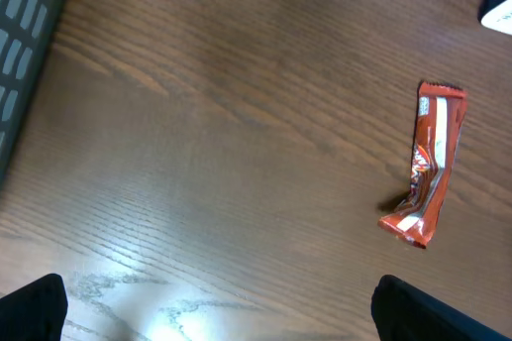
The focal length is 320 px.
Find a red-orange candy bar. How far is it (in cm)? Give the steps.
Location: (410, 223)
Edges: (402, 239), (449, 86)
Apparent size = sqrt((449 - 402)^2 + (239 - 86)^2) = 160 px
Physical size: about 17.3 cm
Distance from the camera = focal length * physical size / apparent size = 320 * 17.3 / 160 = 34.6 cm
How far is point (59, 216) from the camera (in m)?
0.325
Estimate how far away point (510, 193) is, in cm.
36.1
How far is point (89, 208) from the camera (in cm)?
32.7
